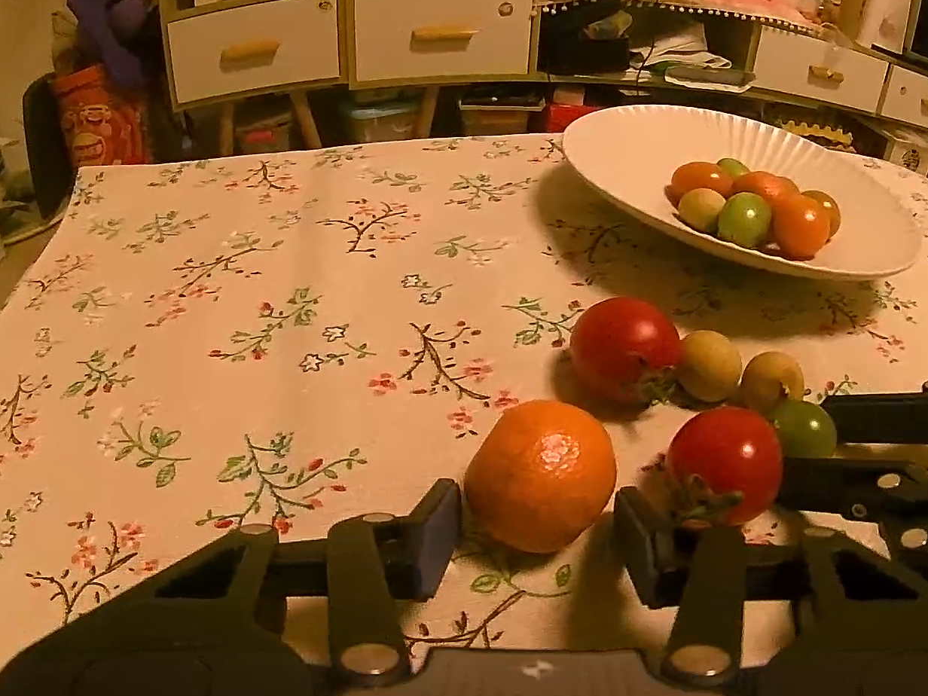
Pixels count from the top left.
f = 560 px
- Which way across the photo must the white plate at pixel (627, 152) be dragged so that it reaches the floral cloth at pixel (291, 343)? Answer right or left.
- left
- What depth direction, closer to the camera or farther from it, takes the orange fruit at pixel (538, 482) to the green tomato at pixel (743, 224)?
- farther
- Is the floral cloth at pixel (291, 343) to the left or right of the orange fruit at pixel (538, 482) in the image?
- left
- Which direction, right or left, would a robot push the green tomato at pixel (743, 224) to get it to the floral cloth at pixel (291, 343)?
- left
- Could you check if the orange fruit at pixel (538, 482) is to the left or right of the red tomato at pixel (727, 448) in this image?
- left
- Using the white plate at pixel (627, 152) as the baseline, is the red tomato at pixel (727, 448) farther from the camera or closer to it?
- closer
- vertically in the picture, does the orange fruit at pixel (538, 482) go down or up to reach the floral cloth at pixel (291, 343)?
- up
